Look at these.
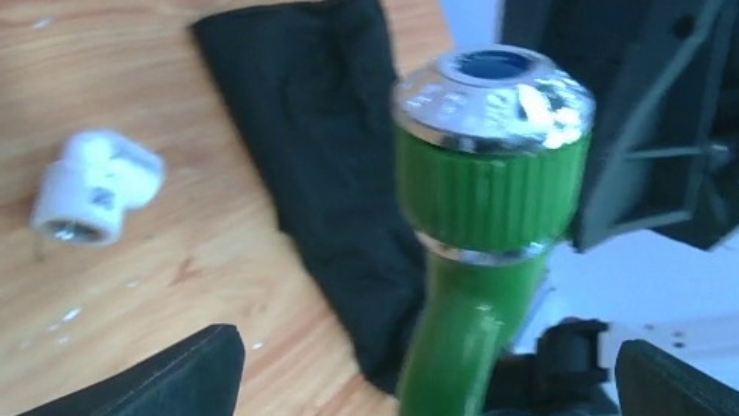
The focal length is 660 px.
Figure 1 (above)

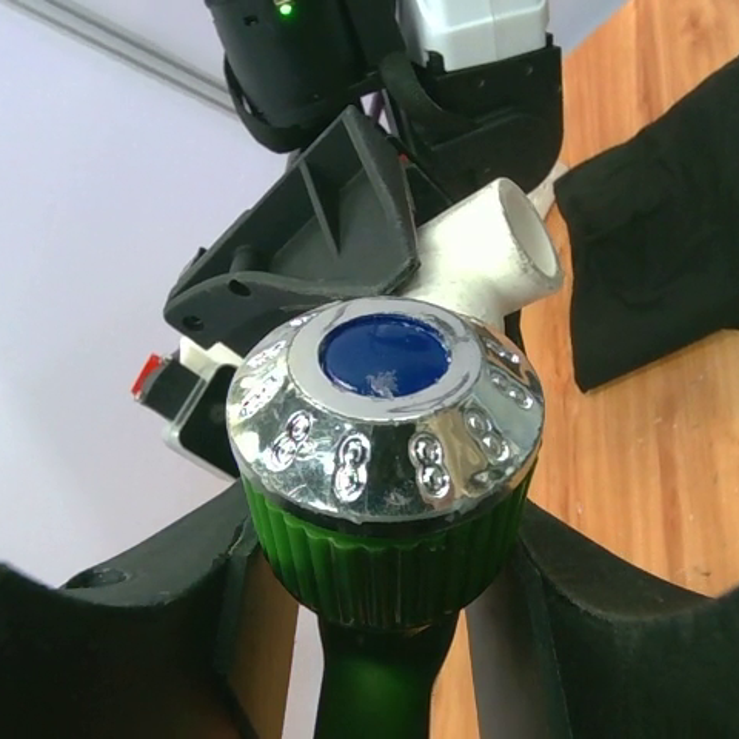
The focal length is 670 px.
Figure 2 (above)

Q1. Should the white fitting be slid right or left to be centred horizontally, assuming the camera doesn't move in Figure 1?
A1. right

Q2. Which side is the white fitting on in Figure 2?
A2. right

